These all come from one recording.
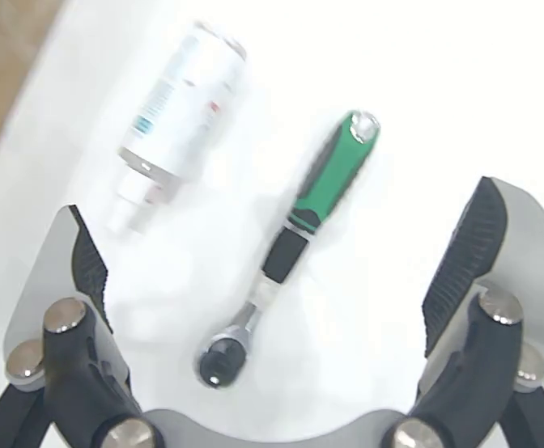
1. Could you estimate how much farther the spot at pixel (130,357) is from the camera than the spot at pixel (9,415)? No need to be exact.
That's about 205 millimeters.
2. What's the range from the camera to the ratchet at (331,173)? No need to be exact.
It's about 244 millimeters away.
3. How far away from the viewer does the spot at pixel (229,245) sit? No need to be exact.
It's about 275 millimeters away.
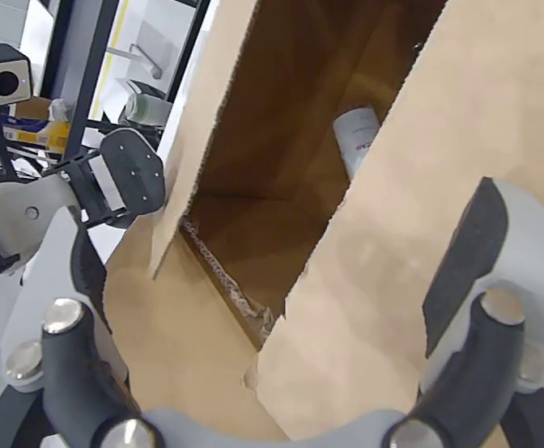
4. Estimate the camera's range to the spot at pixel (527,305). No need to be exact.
I'd estimate 74 millimeters.
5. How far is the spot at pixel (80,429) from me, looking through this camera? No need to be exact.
Approximately 71 millimeters.
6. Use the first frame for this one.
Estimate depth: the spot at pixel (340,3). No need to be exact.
It's 255 millimeters away.
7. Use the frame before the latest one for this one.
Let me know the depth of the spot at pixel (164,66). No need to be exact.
Roughly 262 millimeters from the viewpoint.
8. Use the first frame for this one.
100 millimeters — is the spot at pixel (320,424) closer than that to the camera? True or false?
false
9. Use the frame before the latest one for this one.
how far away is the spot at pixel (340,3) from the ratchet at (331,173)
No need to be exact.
Roughly 125 millimeters.
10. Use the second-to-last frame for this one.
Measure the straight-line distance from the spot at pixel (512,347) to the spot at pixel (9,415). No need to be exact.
It's about 93 millimeters.
